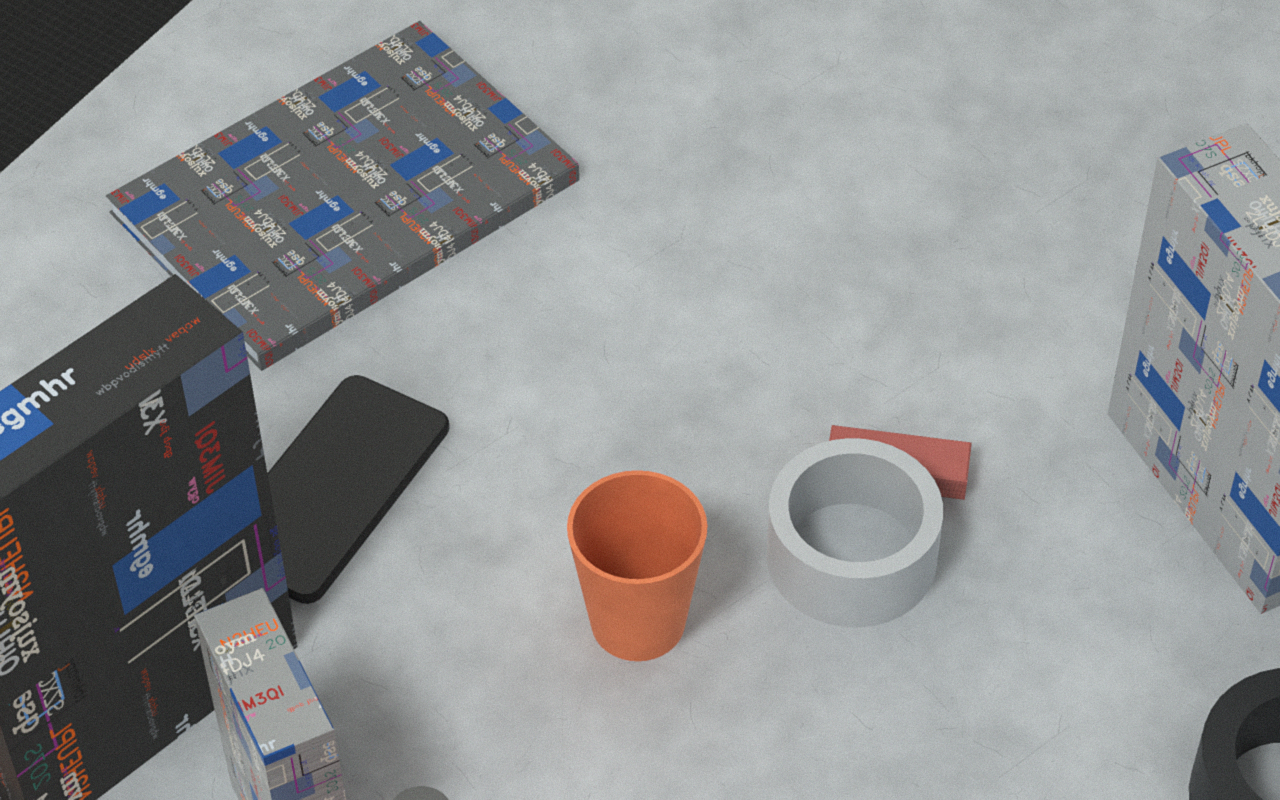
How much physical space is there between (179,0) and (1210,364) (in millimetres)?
1714

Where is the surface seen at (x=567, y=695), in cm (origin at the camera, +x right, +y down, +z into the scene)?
(-4.0, 16.4, 160.8)

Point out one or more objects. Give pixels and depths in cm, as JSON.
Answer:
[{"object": "box", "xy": [266, 706], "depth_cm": 141.2}]

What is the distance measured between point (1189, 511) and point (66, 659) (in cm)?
64.5

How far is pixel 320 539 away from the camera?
5.465 ft

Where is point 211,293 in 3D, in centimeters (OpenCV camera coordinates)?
(-26.1, -6.5, 177.2)

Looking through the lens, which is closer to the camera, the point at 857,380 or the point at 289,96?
the point at 857,380

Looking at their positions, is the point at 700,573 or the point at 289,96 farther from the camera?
the point at 289,96

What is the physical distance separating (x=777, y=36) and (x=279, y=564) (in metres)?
0.571

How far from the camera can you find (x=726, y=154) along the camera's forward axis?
1.865 meters

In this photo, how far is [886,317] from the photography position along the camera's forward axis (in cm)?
177.9

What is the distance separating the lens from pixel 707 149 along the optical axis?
1.868 m

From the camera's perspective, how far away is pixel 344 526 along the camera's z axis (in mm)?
1671

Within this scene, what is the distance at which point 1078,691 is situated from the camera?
5.277ft

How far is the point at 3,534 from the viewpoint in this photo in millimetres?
1368

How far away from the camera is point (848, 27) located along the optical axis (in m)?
1.937

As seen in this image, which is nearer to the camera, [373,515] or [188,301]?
[188,301]

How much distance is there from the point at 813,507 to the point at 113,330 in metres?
0.457
